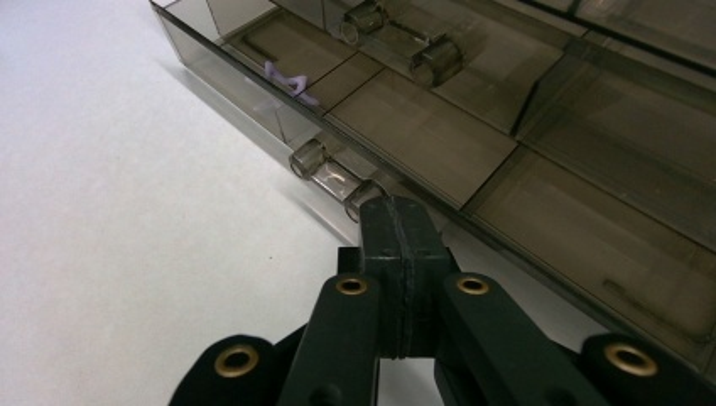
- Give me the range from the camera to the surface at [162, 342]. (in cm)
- about 11.0cm
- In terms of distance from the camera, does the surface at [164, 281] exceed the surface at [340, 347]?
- yes
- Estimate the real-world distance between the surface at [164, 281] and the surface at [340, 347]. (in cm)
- about 9.0cm
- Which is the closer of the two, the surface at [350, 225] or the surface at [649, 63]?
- the surface at [649, 63]
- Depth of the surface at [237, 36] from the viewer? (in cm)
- about 17.8cm
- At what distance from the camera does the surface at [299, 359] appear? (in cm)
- about 5.2cm
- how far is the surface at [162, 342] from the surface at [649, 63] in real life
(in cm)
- about 13.7cm
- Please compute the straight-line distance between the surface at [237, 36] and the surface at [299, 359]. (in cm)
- about 17.0cm
